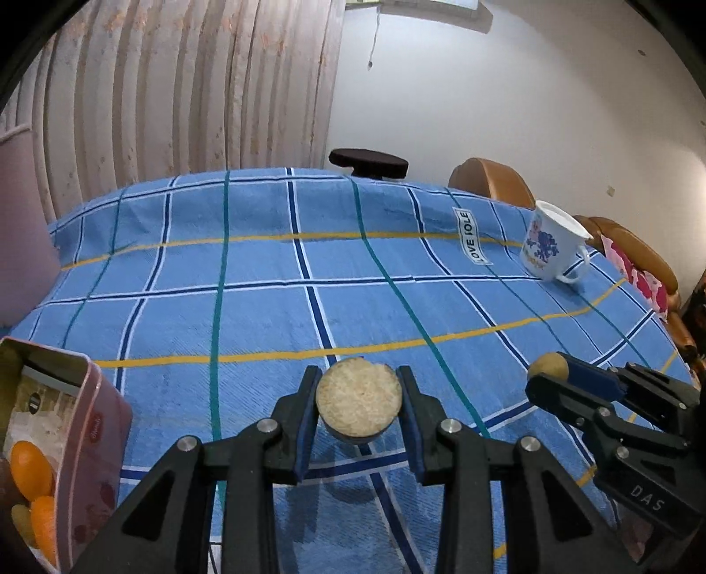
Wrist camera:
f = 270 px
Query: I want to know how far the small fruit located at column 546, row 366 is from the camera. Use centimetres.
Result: It's 12.0 cm away.
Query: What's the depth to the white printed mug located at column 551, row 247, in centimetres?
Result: Looks like 30.3 cm.
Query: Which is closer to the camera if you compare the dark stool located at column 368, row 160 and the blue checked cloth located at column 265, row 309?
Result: The blue checked cloth is closer to the camera.
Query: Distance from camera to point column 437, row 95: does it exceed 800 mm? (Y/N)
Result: Y
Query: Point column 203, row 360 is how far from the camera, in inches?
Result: Approximately 6.2 in.
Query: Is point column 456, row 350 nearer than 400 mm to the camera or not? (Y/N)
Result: Y
